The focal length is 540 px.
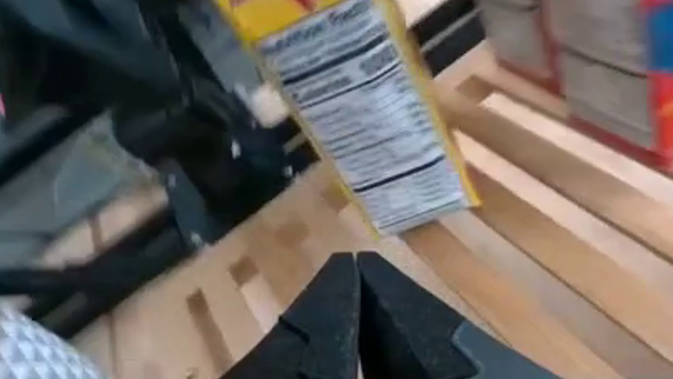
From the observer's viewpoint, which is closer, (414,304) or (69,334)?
(414,304)

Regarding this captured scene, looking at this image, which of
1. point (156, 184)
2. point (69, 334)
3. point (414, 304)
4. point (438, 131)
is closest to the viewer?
point (414, 304)

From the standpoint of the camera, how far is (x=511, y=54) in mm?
233

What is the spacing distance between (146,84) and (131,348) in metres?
0.342

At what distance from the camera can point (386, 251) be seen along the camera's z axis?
21.5cm

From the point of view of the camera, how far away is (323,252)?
227 mm

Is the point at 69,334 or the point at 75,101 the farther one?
the point at 69,334

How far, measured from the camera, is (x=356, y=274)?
9.3 cm

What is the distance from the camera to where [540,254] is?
18.7cm

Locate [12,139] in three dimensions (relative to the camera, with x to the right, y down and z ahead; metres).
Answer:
(-0.468, -0.072, 0.752)

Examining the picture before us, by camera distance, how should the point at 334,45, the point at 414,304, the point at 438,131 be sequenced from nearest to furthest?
1. the point at 414,304
2. the point at 334,45
3. the point at 438,131

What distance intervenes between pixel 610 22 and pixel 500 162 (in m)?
0.074

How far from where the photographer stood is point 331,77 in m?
0.158

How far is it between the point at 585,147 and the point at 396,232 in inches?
3.05

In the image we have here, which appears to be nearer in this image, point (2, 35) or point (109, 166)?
point (2, 35)

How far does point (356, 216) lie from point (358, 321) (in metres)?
0.158

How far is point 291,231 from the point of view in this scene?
0.799ft

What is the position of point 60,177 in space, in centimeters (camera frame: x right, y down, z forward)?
(-37.9, -1.6, 72.1)

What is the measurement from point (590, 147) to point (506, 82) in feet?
0.177

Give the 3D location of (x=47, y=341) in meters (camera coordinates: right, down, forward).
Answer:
(-0.223, 0.117, 0.406)

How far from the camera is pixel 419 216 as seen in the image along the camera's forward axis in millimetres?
207

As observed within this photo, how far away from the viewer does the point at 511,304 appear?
0.179m

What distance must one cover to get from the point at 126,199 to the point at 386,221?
1.641ft
